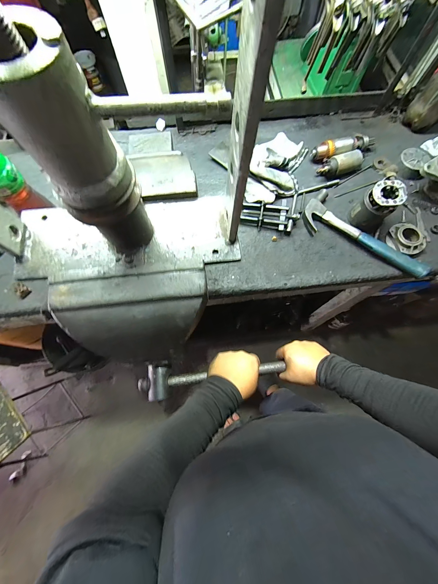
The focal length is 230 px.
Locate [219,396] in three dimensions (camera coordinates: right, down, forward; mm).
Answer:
(1, 159, 350)

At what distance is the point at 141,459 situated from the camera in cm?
27.1

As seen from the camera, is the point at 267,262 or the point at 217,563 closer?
the point at 217,563

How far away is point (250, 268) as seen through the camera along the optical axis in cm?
59.7

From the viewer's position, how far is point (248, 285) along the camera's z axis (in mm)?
579

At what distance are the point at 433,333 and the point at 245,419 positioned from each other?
115.8 centimetres

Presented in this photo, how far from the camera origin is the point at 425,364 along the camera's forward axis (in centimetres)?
139.3

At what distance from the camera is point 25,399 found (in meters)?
1.260

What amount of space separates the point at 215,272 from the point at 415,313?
1298mm

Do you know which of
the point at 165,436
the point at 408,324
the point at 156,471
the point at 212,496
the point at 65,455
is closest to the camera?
the point at 212,496

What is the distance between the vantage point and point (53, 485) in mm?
1143

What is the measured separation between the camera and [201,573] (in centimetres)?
15.4

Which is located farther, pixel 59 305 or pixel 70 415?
pixel 70 415

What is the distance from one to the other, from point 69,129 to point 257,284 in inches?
18.77

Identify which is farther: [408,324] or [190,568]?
[408,324]

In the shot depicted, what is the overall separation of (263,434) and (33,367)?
1.498 m

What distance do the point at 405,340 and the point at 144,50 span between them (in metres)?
1.815

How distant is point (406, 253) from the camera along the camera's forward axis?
0.594m

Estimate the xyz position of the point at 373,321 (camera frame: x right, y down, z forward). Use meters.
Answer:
(0.948, 0.180, 1.418)

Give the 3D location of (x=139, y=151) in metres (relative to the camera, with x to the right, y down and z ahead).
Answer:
(-0.181, -0.320, 0.526)

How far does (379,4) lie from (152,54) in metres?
0.579

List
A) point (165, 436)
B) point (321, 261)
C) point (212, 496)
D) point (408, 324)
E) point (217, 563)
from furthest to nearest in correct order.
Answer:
point (408, 324)
point (321, 261)
point (165, 436)
point (212, 496)
point (217, 563)

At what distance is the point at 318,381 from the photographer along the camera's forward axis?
39.8 cm
